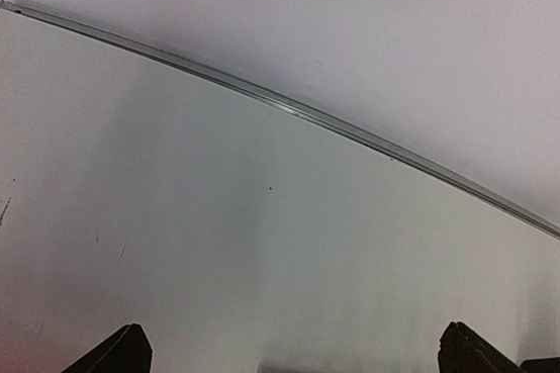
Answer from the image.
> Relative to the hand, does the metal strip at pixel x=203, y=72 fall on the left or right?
left
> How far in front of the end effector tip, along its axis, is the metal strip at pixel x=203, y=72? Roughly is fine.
28 cm
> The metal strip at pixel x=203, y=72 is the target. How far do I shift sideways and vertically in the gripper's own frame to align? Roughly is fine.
left 9 cm, up 4 cm
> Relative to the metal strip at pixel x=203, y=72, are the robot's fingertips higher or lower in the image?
lower
